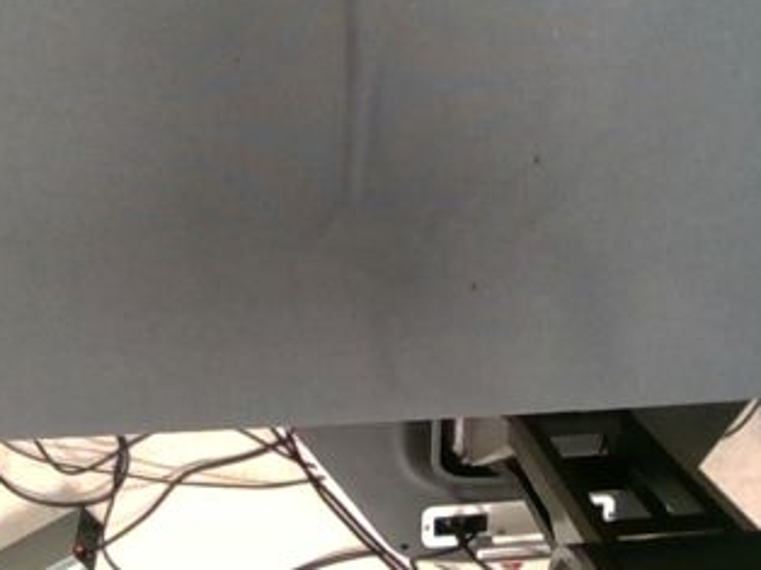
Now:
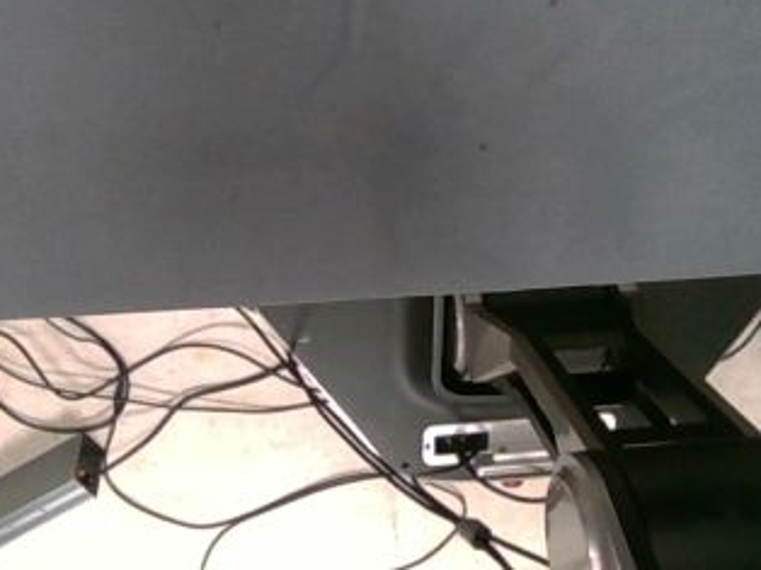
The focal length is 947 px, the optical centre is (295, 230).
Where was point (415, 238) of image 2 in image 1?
[410, 369]
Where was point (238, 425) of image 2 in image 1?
[237, 501]
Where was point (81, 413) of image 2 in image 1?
[80, 487]
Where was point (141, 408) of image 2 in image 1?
[141, 483]
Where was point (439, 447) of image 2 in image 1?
[439, 528]
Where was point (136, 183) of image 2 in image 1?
[151, 318]
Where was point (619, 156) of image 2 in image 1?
[599, 295]
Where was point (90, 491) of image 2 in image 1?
[88, 566]
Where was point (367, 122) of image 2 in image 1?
[365, 265]
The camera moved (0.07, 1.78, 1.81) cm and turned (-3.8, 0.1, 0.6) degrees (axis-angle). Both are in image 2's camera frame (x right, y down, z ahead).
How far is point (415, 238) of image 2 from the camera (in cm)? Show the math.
In image 1: (410, 369)
Lens distortion: small
Without the rotation = (410, 369) rotated by (3.8, -0.1, -0.6) degrees = (409, 304)
Parallax in y = 304 − 238 = 66 px
Pixels from centre = 304 − 230 = 74 px
Depth = (focal length × move down − pixels from centre × move ahead) ÷ parallax = (947 × 1.78 − 74 × 1.81) ÷ 66 = (1685.66 − 133.94) ÷ 66 = 1551.72 ÷ 66 = 23.5 cm
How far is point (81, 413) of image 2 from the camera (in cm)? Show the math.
In image 1: (80, 487)
Lens distortion: small
Without the rotation = (80, 487) rotated by (3.8, -0.1, -0.6) degrees = (84, 423)
Parallax in y = 423 − 413 = 10 px
Pixels from centre = 423 − 230 = 193 px
Depth = (focal length × move down − pixels from centre × move ahead) ÷ parallax = (947 × 1.78 − 193 × 1.81) ÷ 10 = (1685.66 − 349.33) ÷ 10 = 1336.33 ÷ 10 = 133.6 cm
